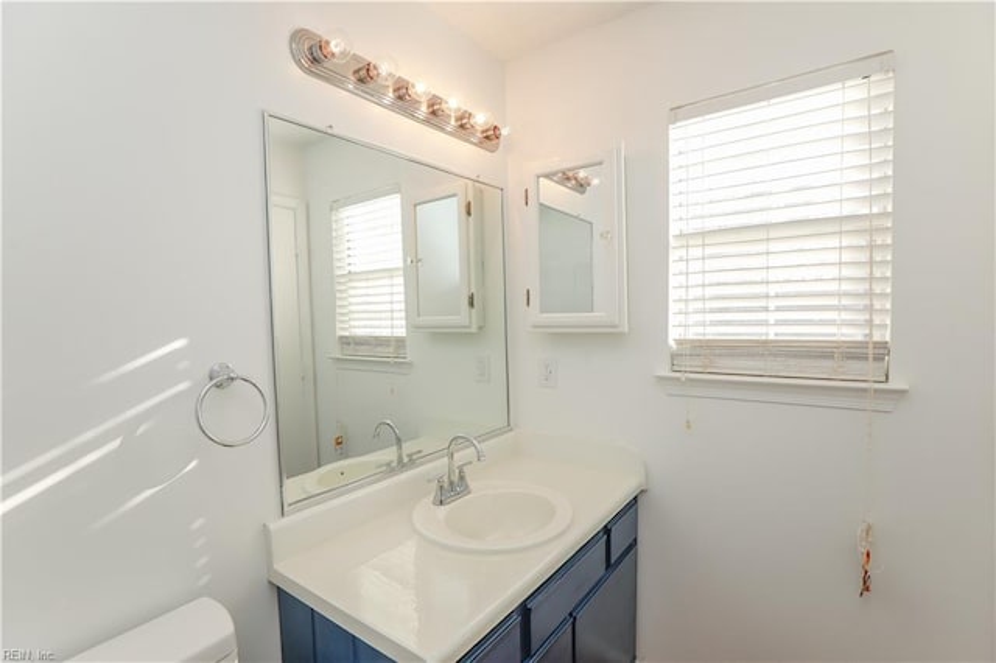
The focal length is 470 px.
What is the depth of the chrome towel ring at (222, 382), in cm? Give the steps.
Edge pixels: (226, 364), (227, 448)
Real size ≈ 19.1 cm
Apparent size = √((227 − 226)² + (448 − 364)²) = 84 px
Distance = focal length × real size / apparent size = 470 × 19.1 / 84 = 106.9 cm
